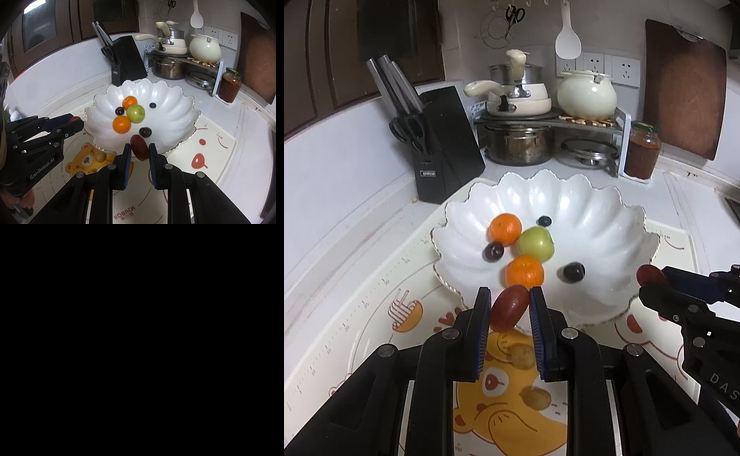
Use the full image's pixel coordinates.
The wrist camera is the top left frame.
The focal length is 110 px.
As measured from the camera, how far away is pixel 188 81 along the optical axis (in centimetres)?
50.2

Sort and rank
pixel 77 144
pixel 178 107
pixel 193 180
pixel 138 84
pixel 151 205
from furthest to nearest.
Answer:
pixel 138 84, pixel 178 107, pixel 77 144, pixel 151 205, pixel 193 180

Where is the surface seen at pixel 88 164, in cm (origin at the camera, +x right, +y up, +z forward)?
(-12.1, -10.9, 21.5)

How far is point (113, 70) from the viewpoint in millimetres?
451

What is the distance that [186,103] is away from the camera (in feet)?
0.904

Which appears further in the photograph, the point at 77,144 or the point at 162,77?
the point at 162,77

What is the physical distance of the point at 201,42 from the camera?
30.6 cm

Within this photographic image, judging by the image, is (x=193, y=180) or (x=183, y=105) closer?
(x=193, y=180)

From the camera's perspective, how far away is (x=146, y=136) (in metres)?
0.243

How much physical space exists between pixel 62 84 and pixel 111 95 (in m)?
0.277

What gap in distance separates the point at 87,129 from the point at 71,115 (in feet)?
0.214

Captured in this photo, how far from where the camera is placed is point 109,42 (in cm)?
31.6

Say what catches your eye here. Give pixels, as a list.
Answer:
- bottle [14, 115]

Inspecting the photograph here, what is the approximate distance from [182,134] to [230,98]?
337mm

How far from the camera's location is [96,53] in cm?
40.1

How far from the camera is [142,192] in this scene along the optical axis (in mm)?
170

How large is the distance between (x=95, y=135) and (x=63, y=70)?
0.369 metres

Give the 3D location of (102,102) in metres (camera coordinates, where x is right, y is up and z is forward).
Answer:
(-0.112, 0.047, 0.310)
